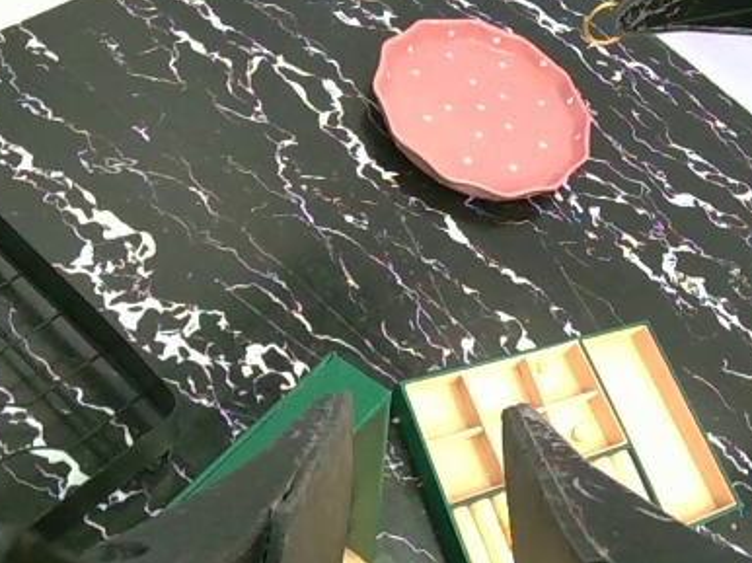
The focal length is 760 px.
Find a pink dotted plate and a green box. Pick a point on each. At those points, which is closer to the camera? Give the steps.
Pink dotted plate: at (484, 112), depth: about 66.3 cm
Green box: at (332, 375), depth: about 27.6 cm
Compare the depths: 27.6 < 66.3
Answer: green box
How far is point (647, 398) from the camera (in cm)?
57.7
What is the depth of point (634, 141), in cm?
72.2
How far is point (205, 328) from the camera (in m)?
0.501
